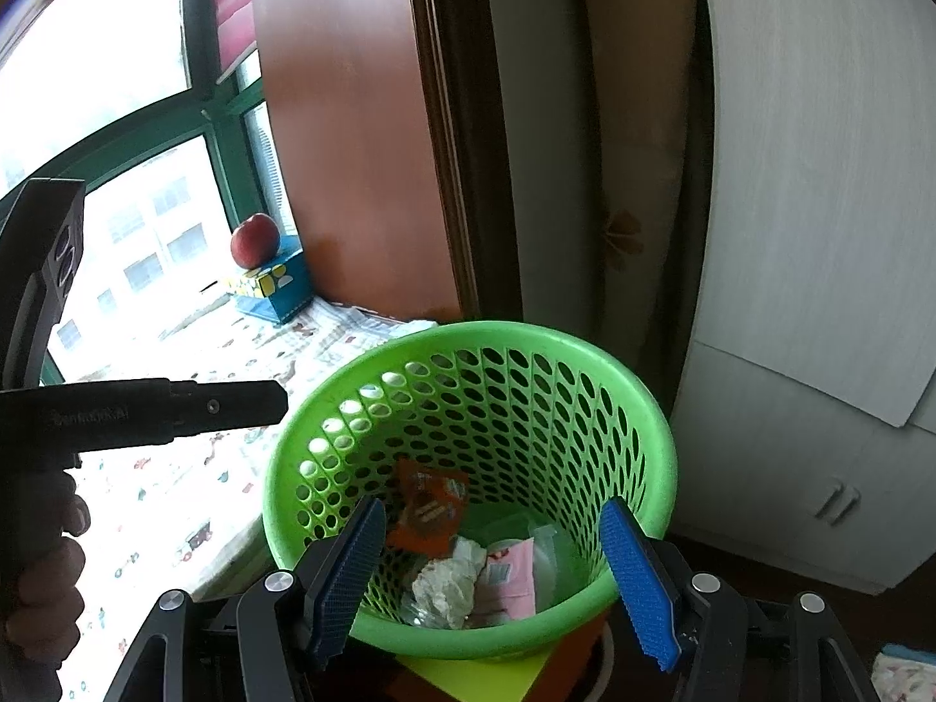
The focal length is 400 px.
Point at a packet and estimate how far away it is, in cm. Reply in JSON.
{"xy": [511, 574], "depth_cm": 32.5}
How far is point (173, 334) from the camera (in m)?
0.631
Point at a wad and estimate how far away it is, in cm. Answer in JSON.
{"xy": [443, 586], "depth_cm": 29.3}
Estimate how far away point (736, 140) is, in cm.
29.9
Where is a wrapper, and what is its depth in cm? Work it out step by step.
Location: (427, 507)
Endpoints: (416, 554), (436, 468)
Size in the image = √((436 − 416)² + (554 − 468)²) = 88 px
Actual size ≈ 8.9 cm
Distance from the camera = focal length × actual size / size in the image = 400 × 8.9 / 88 = 40.5 cm
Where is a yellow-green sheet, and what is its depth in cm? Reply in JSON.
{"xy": [482, 687], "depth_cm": 32.1}
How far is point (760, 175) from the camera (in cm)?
30.6
